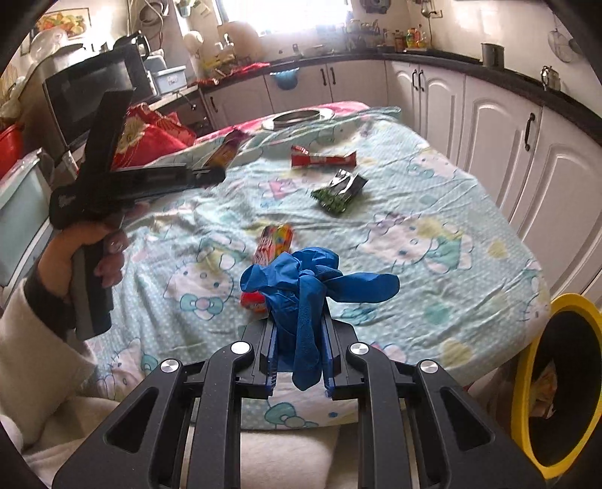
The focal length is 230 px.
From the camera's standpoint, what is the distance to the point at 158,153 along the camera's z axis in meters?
0.44

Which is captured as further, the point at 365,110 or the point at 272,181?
the point at 365,110

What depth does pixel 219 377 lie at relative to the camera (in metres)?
0.06

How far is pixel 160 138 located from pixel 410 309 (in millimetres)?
610

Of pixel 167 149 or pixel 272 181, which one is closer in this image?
pixel 272 181

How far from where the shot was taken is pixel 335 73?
120.5 centimetres

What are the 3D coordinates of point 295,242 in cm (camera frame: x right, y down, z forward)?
(-0.3, -0.6, 25.8)

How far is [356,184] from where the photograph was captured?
286 mm

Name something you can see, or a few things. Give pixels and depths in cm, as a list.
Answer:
- bunched blue glove (308, 286): 9.8 cm
- colourful candy packet (272, 244): 22.5 cm
- red wrapper (323, 160): 35.3 cm

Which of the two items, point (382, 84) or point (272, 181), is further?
point (382, 84)

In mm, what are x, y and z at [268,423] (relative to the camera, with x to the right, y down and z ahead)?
(-24, 138, 141)

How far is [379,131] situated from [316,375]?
481 mm

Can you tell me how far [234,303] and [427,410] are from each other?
19.9cm

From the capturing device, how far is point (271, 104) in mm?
1350

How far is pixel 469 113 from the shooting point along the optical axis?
62.2 centimetres

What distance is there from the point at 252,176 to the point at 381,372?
1.176ft

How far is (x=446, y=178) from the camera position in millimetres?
284

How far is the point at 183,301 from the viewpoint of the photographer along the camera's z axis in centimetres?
22.7
